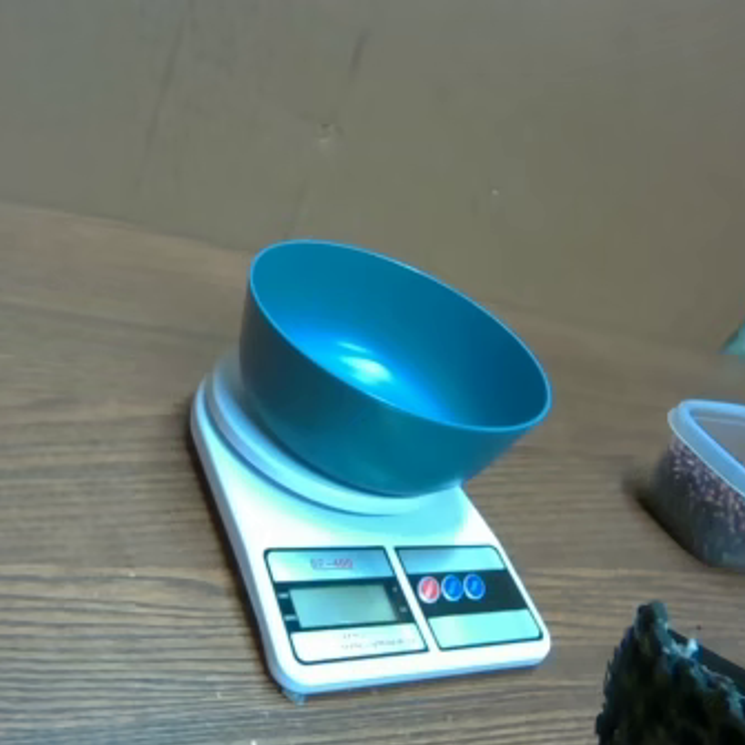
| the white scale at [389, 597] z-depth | 33.2 cm |
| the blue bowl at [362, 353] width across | 13.4 cm |
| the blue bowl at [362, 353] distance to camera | 45.2 cm |
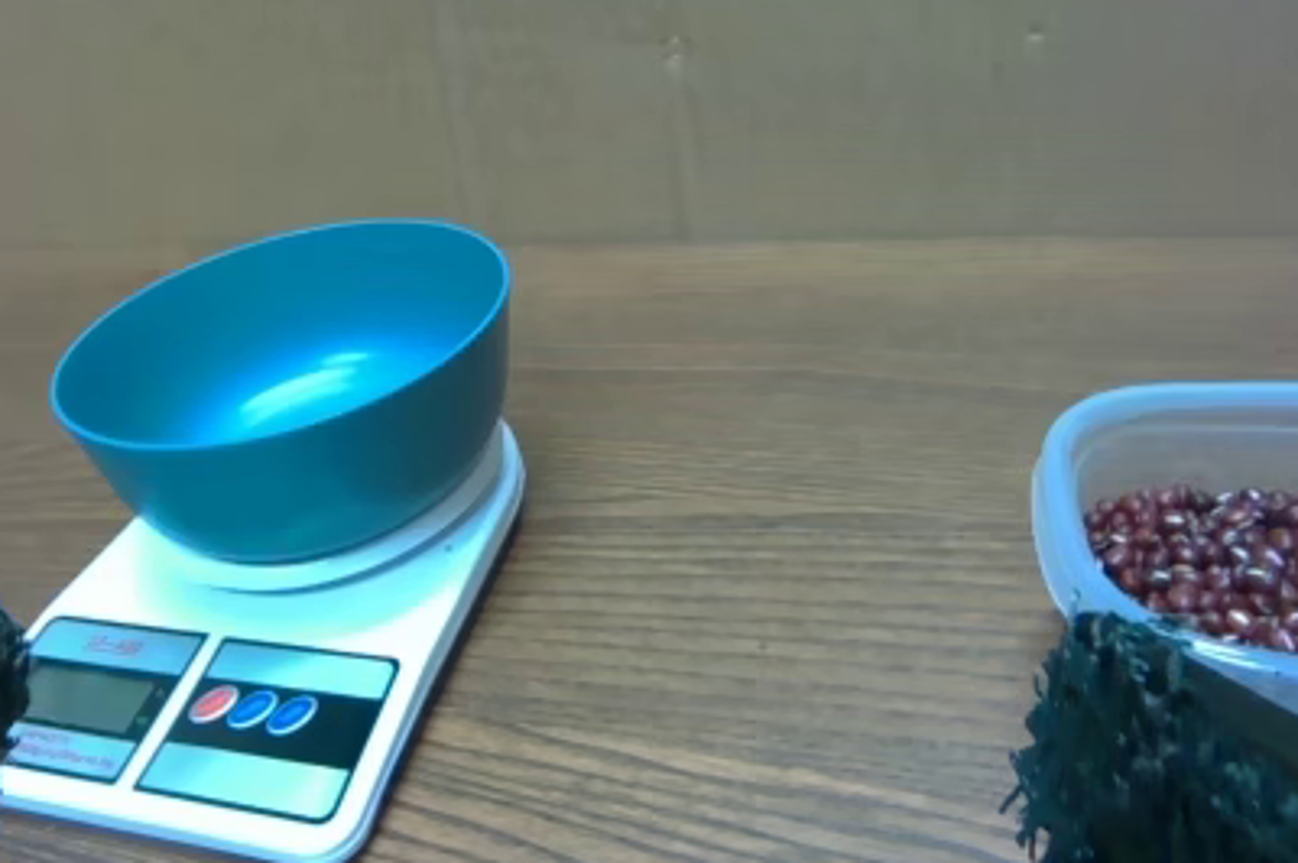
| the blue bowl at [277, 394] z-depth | 45.7 cm |
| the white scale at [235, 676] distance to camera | 33.9 cm |
